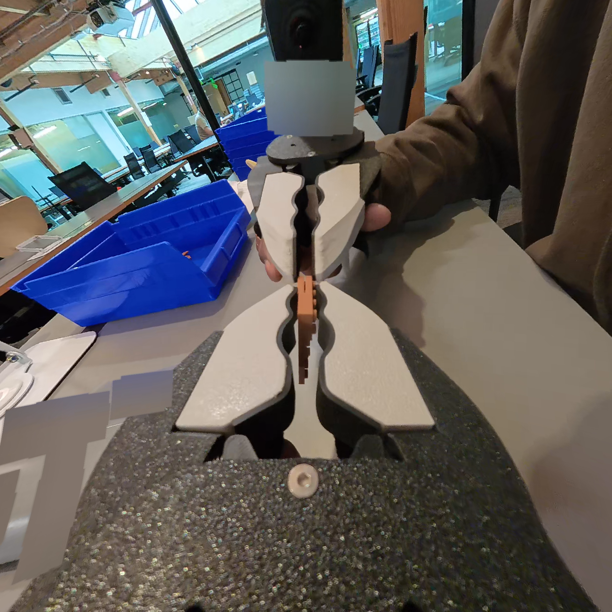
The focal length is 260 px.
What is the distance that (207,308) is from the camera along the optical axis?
354 mm

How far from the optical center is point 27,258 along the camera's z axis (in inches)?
59.61

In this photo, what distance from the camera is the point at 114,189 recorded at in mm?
2824

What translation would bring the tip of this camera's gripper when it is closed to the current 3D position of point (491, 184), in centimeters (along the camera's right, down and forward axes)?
(23.0, -14.2, 17.5)

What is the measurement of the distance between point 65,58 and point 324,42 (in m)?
8.124

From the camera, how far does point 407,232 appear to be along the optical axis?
1.090 feet

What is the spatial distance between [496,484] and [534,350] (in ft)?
0.573

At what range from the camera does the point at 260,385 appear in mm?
74

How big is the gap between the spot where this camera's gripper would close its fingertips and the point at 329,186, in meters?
0.068

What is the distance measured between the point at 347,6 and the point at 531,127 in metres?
7.304

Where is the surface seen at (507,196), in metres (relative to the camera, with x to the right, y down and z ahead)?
(1.271, -0.691, 1.617)

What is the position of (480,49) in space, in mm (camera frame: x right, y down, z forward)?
(428, -631, 631)

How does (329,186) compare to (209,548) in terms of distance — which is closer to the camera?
(209,548)

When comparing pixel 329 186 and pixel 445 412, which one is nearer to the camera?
pixel 445 412

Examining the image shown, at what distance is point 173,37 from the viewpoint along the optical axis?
1135 mm

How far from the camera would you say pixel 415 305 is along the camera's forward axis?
0.242m

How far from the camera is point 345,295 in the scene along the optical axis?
115 mm

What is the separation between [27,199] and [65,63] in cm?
618.8

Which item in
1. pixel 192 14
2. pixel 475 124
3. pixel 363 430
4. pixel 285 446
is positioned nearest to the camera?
pixel 363 430

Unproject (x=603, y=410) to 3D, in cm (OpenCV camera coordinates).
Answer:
(16.7, 5.9, 14.4)

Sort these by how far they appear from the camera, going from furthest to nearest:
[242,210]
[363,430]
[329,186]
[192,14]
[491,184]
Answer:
[192,14]
[242,210]
[491,184]
[329,186]
[363,430]

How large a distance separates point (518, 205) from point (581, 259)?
5.739 ft

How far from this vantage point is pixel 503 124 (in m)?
0.273

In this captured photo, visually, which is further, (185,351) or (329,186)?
(185,351)

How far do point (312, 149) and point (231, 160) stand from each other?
0.843 metres

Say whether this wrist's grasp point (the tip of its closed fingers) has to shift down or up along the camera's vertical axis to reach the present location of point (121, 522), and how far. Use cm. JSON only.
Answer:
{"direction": "down", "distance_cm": 4.7}

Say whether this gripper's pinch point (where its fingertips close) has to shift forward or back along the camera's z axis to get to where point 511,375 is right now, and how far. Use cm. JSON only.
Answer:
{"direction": "forward", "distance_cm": 2.8}
